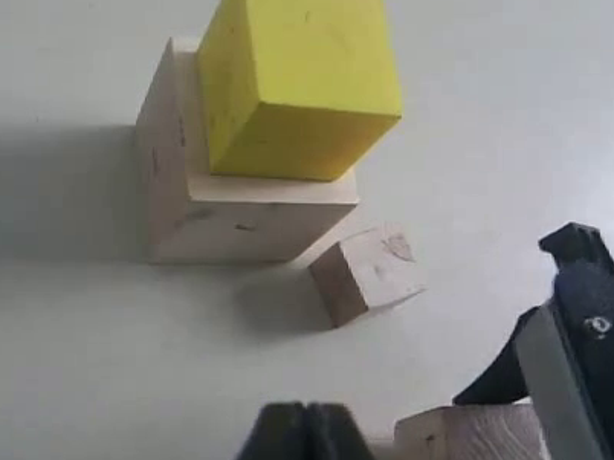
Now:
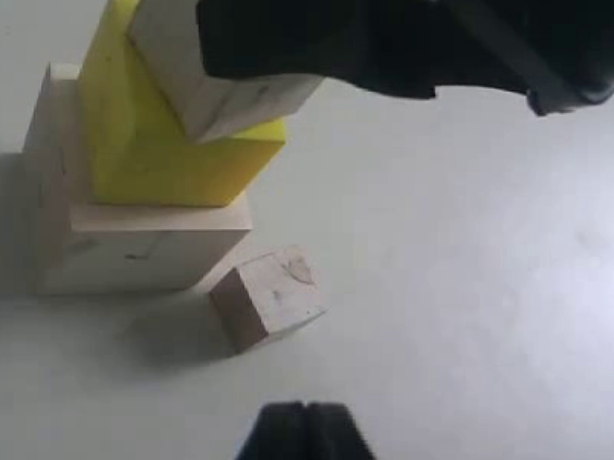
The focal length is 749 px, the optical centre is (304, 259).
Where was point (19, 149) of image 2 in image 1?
[133, 121]
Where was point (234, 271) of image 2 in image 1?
[336, 245]
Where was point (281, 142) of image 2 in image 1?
[396, 117]
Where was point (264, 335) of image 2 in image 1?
[364, 310]
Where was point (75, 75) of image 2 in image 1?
[195, 48]
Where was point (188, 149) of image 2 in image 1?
[306, 121]
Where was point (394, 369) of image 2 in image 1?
[490, 350]
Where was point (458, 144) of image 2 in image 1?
[561, 125]
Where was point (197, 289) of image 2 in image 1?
[299, 262]
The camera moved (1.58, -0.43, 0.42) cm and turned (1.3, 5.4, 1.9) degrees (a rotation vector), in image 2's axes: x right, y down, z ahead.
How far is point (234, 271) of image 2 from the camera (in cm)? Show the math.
Match in image 1: (336, 245)
Lens distortion: small
Corrected for the turn = (336, 245) rotated by (-1.3, -5.4, -1.9) degrees = (265, 262)
Parallax in x = 265 − 234 = 31 px
Pixels from centre = 265 − 304 = -39 px
Depth = (focal length × move right − pixels from centre × move ahead) / parallax = (749 × 1.58 − (-39) × 0.42) / 31 = (1183.42 − (-16.38)) / 31 = 1199.8 / 31 = 38.7 cm
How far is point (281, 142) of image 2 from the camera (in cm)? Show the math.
Match in image 1: (396, 117)
Lens distortion: small
Corrected for the turn = (396, 117) rotated by (-1.3, -5.4, -1.9) degrees = (320, 134)
Parallax in x = 320 − 281 = 39 px
Pixels from centre = 320 − 304 = 16 px
Depth = (focal length × move right − pixels from centre × move ahead) / parallax = (749 × 1.58 − 16 × 0.42) / 39 = (1183.42 − 6.72) / 39 = 1176.7 / 39 = 30.2 cm
